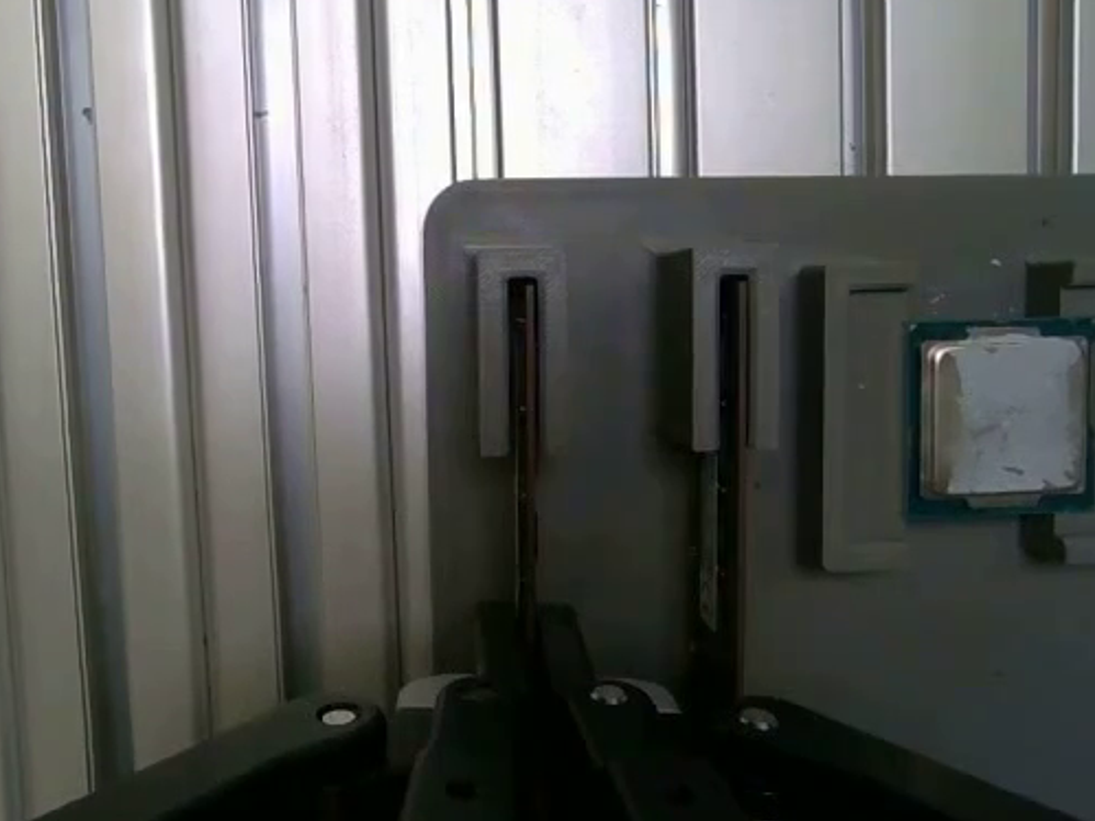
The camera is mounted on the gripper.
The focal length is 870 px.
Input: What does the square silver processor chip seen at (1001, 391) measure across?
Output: 0.032 m.
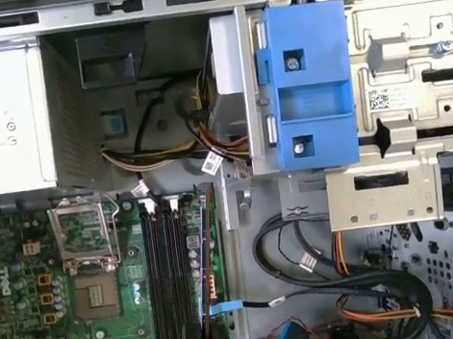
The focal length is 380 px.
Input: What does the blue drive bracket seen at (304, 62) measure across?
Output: 0.045 m.
